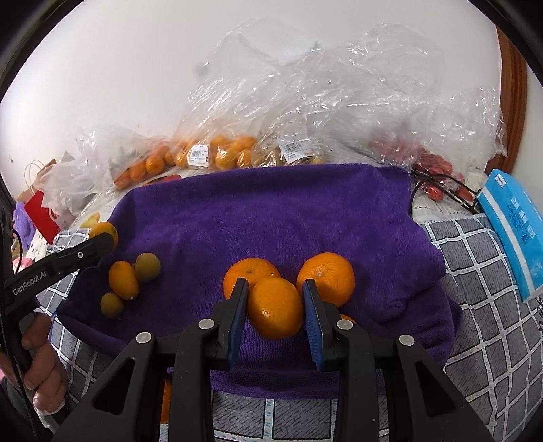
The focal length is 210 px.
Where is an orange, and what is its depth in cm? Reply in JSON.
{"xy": [332, 273], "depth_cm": 12.7}
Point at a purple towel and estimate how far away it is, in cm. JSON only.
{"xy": [283, 215], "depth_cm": 21.5}
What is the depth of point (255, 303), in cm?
10.0
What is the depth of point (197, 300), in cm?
15.7
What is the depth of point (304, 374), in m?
0.087
